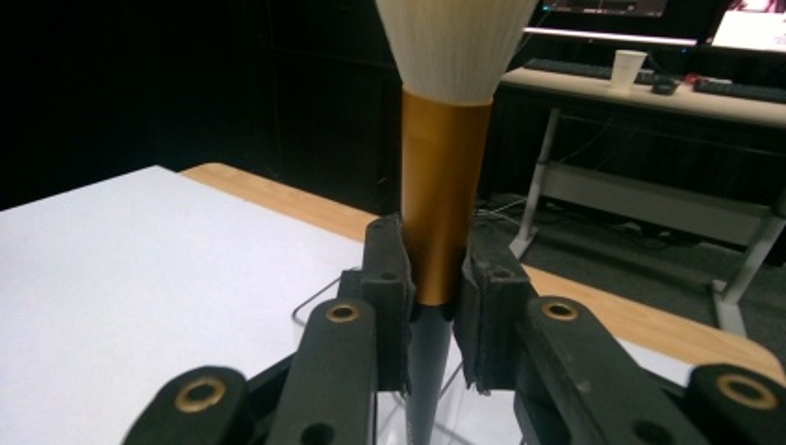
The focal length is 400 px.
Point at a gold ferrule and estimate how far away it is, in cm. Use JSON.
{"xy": [443, 132], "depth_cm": 7.0}
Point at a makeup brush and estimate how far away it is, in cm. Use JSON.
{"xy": [455, 38], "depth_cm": 5.9}
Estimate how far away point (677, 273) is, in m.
1.669
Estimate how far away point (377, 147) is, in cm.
165.1
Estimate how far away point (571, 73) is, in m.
1.309
